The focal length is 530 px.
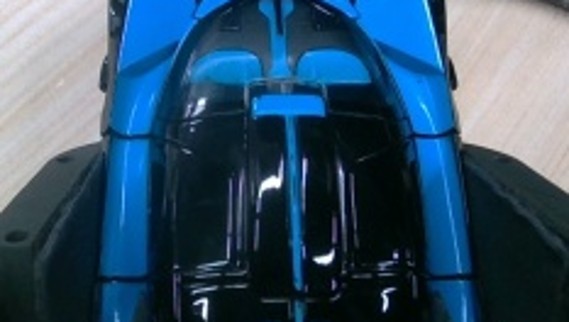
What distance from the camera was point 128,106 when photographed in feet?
0.27

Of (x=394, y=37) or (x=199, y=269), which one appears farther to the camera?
(x=394, y=37)

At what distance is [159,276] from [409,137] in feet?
0.14

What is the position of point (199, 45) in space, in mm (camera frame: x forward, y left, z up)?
(89, 15, 20)

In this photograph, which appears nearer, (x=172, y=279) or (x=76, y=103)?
(x=172, y=279)

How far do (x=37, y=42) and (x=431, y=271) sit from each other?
134 mm

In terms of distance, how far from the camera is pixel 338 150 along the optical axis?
0.08 m

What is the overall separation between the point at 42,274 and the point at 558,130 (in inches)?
6.18

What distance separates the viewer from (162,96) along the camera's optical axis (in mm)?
84

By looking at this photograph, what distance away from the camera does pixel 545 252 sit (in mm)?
68

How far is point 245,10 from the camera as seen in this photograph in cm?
9.3

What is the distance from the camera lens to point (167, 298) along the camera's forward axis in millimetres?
69

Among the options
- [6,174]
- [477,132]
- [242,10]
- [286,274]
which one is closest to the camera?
[286,274]

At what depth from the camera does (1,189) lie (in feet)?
0.45

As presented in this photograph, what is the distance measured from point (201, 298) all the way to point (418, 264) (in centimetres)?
3.1

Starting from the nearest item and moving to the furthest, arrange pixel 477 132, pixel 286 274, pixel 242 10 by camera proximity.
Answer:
1. pixel 286 274
2. pixel 242 10
3. pixel 477 132

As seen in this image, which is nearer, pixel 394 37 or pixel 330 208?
pixel 330 208

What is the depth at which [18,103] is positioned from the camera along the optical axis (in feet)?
0.48

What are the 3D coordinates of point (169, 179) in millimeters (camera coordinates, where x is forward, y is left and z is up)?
(75, 17, -3)

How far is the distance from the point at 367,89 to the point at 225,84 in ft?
0.07

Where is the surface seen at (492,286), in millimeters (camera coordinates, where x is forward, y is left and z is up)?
(80, -30, -18)

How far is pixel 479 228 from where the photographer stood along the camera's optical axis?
0.08 meters

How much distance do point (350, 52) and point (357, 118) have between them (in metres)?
0.02
